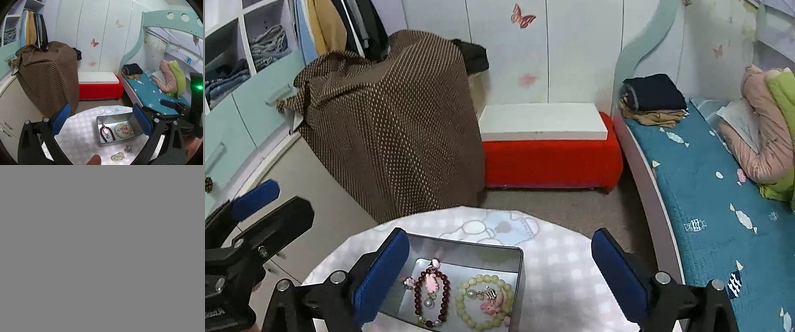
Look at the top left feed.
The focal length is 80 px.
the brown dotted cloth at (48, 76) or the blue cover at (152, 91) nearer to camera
the brown dotted cloth
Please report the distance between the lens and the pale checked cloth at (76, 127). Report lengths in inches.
~9.6 inches
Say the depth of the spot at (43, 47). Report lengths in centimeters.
~73.2 centimeters
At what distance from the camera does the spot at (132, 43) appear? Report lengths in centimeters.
~115.2 centimeters
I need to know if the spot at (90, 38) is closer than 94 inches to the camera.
yes
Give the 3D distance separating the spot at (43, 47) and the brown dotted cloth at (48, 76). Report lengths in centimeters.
~64.3 centimeters
